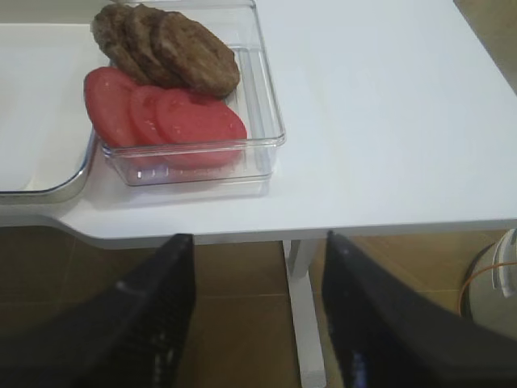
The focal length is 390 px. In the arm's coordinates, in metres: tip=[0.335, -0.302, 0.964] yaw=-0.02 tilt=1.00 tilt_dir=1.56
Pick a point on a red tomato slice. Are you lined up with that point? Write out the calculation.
Red tomato slice: at (108, 88)
Going straight down, the gripper lands at: (262, 378)
Error right in the picture ≈ -0.114 m
Error up in the picture ≈ 0.186 m
Picture right, in the arm's axes = (cos(yaw), sin(yaw)) = (cos(-0.02), sin(-0.02)) = (1.000, -0.020)
Picture up, in the arm's axes = (-sin(yaw), cos(yaw)) = (0.020, 1.000)
Move = error right × picture right + error up × picture up = -0.114 × (1.000, -0.020) + 0.186 × (0.020, 1.000) = (-0.110, 0.188) m
New position = tip + move = (0.335, -0.302) + (-0.110, 0.188) = (0.225, -0.114) m
Length of the move = √((-0.110)² + 0.188²) = 0.218 m
Lined up (within 0.02 m)? 0.218 ≥ 0.02, so no
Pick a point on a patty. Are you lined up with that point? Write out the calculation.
Patty: at (186, 48)
Going straight down, the gripper lands at: (262, 378)
Error right in the picture ≈ -0.065 m
Error up in the picture ≈ 0.256 m
Picture right, in the arm's axes = (cos(yaw), sin(yaw)) = (cos(-0.02), sin(-0.02)) = (1.000, -0.020)
Picture up, in the arm's axes = (-sin(yaw), cos(yaw)) = (0.020, 1.000)
Move = error right × picture right + error up × picture up = -0.065 × (1.000, -0.020) + 0.256 × (0.020, 1.000) = (-0.060, 0.257) m
New position = tip + move = (0.335, -0.302) + (-0.060, 0.257) = (0.275, -0.045) m
Length of the move = √((-0.060)² + 0.257²) = 0.264 m
Lined up (within 0.02 m)? 0.264 ≥ 0.02, so no
